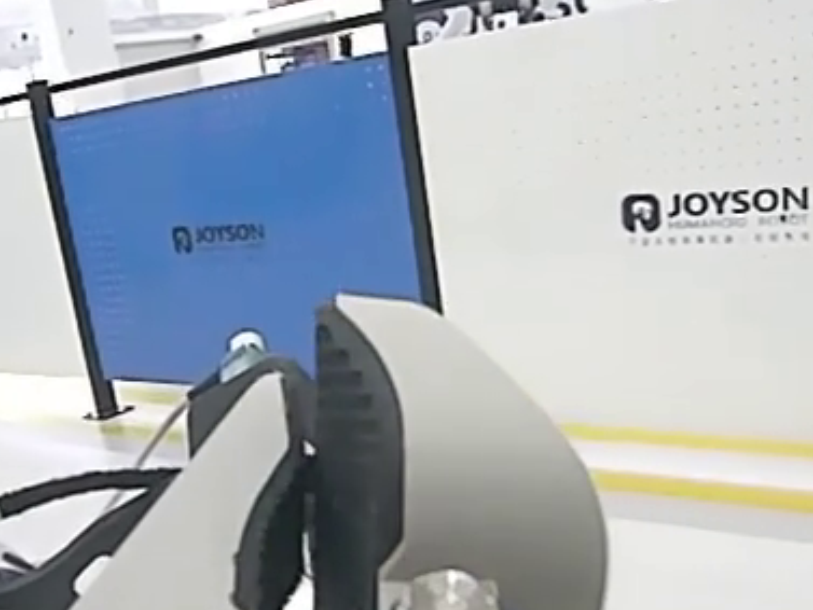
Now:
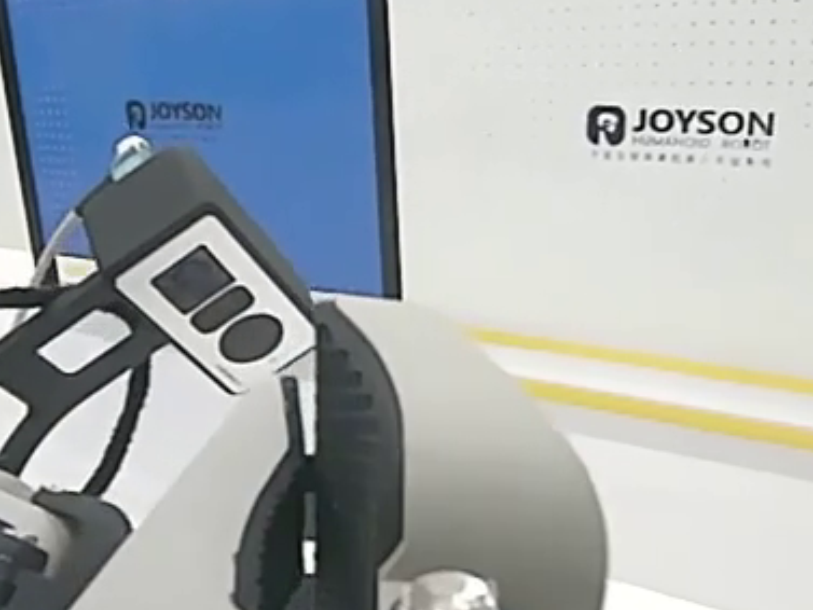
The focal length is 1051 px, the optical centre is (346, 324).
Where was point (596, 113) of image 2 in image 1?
[630, 201]
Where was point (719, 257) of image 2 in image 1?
[769, 336]
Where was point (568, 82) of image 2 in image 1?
[599, 175]
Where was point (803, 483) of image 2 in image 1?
out of view
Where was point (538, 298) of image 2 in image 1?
[591, 391]
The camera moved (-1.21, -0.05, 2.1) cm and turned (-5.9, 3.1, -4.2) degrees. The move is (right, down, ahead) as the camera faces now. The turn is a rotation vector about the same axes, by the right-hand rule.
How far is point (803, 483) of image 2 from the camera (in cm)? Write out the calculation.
Same point in image 1: out of view, so can't triangulate
Depth ≈ 186.5 cm
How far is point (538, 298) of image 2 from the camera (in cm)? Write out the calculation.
Same point in image 1: (591, 391)
Lens distortion: small
Without the rotation = (591, 391) rotated by (5.9, -3.1, 4.2) degrees = (530, 298)
Parallax in x = 530 - 538 = -8 px, too small to triangulate
Depth ≈ 222.9 cm
